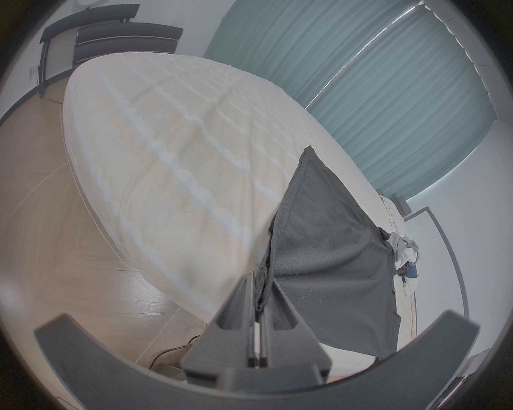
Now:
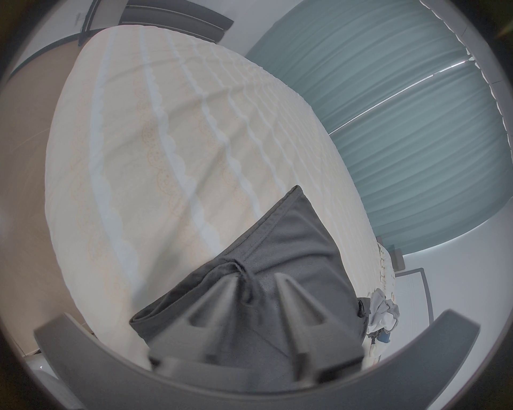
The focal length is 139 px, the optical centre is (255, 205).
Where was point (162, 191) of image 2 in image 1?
[229, 172]
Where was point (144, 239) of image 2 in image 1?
[234, 204]
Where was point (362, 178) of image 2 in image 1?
[346, 141]
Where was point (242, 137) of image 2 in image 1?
[254, 128]
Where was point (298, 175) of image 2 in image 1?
[299, 148]
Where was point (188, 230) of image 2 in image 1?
[257, 193]
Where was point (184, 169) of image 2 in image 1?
[234, 155]
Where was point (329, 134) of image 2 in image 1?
[306, 108]
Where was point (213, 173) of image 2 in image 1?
[252, 155]
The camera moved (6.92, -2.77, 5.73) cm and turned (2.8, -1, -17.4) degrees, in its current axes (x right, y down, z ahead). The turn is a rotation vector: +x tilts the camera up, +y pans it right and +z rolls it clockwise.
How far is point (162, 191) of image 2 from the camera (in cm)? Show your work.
Same point in image 1: (229, 172)
Lens distortion: too large to triangulate
Depth: about 11.3 cm
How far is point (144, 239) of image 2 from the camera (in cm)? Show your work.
Same point in image 1: (234, 204)
Lens distortion: too large to triangulate
Depth: about 9.2 cm
